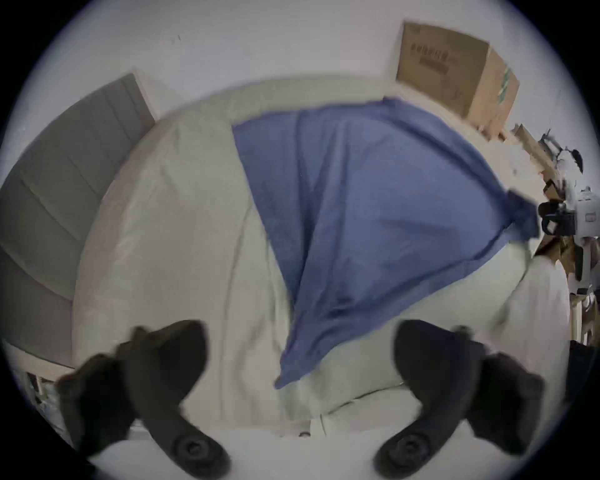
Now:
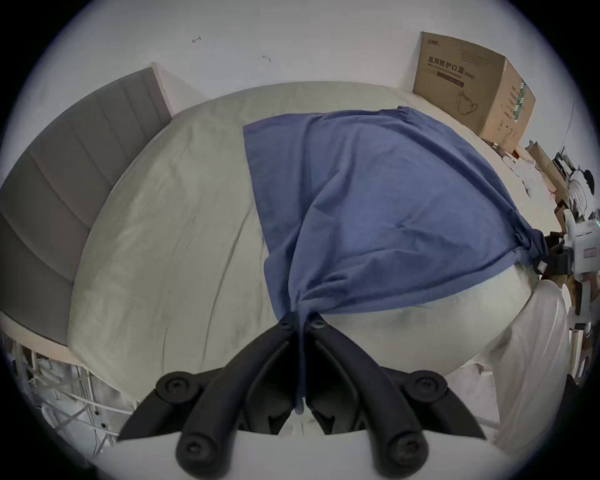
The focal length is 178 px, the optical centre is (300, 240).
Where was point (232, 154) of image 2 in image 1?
[224, 153]
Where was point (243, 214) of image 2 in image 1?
[243, 212]
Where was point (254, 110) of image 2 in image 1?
[240, 108]
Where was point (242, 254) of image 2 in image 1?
[248, 254]
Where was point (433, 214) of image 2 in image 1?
[428, 200]
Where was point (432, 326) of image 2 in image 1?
[438, 306]
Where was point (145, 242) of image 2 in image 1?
[143, 251]
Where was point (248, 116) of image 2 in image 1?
[235, 114]
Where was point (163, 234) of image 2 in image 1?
[161, 241]
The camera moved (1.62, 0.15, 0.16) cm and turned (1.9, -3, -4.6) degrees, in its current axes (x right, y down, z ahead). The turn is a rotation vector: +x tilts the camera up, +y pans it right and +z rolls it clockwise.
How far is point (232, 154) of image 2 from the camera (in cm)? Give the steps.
Same point in image 1: (224, 153)
Lens distortion: too large to triangulate
Estimated depth ≈ 30.3 cm
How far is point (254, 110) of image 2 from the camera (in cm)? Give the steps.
Same point in image 1: (240, 108)
Lens distortion: too large to triangulate
Estimated depth ≈ 44.3 cm
